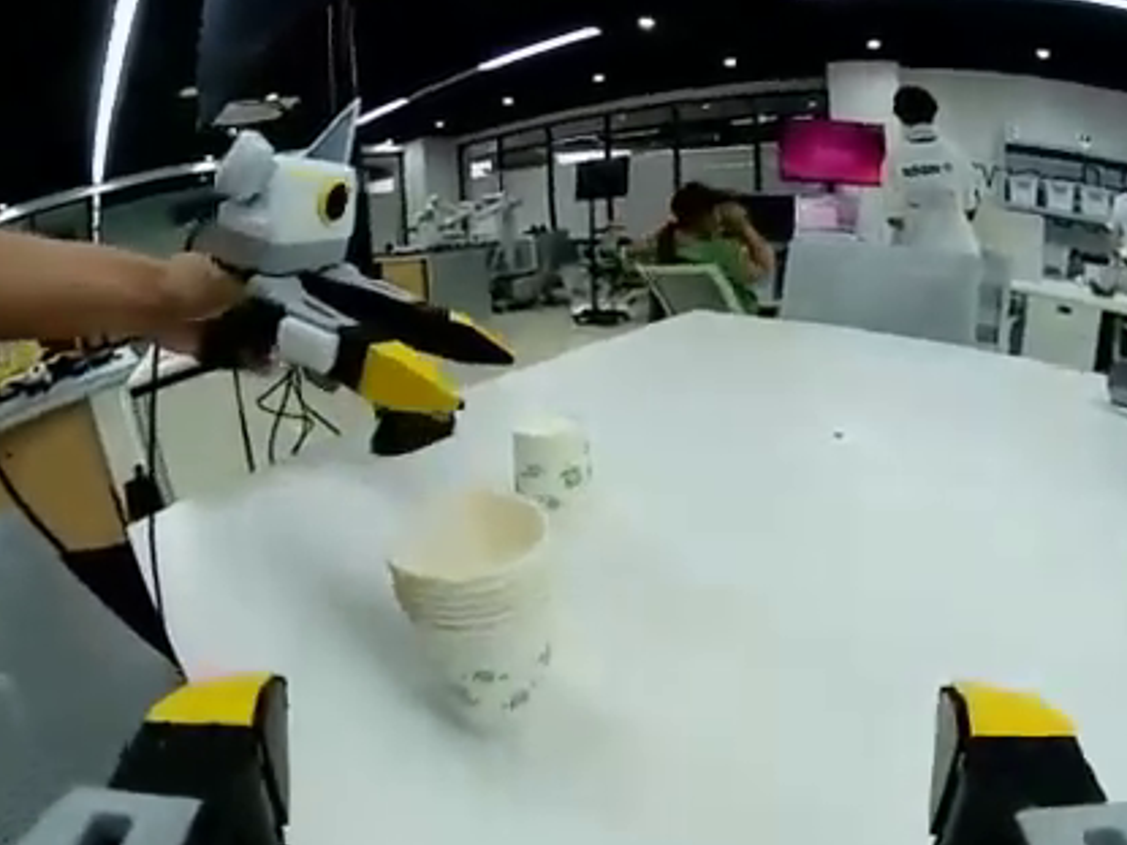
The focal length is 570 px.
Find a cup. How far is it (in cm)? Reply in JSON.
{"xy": [555, 460], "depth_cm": 41.4}
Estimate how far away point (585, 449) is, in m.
0.424
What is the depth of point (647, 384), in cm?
80.2
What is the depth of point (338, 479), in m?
0.544
